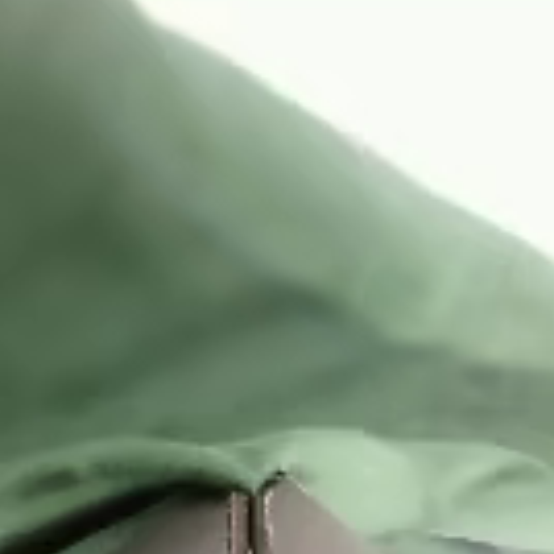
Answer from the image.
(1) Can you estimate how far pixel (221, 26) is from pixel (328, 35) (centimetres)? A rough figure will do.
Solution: Roughly 5 cm
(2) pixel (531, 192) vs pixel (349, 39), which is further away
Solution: Pixel (531, 192)
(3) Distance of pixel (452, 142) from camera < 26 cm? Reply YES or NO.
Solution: NO
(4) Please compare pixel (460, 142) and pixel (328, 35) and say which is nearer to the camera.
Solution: Pixel (328, 35)
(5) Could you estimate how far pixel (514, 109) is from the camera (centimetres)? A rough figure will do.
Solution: Roughly 42 cm
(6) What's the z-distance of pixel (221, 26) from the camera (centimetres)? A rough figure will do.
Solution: Roughly 29 cm
